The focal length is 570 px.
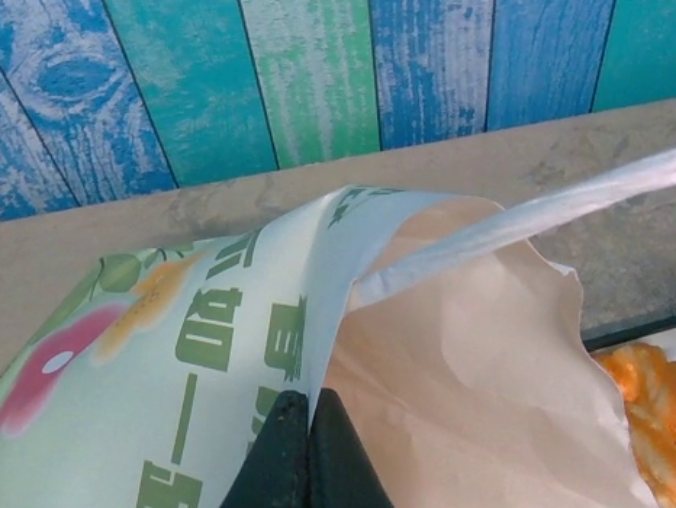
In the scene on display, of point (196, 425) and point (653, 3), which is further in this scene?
point (653, 3)

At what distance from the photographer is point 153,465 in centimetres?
13.4

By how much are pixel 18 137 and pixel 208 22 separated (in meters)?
0.193

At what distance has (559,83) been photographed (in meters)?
0.487

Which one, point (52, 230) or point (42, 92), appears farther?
point (52, 230)

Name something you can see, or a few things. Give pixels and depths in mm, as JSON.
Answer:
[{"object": "bag", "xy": [186, 369], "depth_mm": 141}]

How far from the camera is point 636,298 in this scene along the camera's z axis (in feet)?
1.226

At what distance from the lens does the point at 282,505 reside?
2.42 inches

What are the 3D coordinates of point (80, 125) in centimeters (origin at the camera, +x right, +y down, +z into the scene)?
(-21.5, -10.7, 45.5)

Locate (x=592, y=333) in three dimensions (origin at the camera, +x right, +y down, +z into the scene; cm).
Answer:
(15.7, 4.9, 36.3)

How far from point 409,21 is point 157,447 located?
0.383 meters

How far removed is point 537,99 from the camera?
1.626 ft

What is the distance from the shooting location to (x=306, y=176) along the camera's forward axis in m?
0.484

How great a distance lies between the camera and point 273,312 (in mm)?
136

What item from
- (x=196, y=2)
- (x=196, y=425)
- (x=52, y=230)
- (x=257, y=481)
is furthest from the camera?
(x=52, y=230)

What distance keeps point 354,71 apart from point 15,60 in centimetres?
26.3

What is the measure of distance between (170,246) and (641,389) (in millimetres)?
335

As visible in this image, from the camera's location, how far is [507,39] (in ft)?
1.481
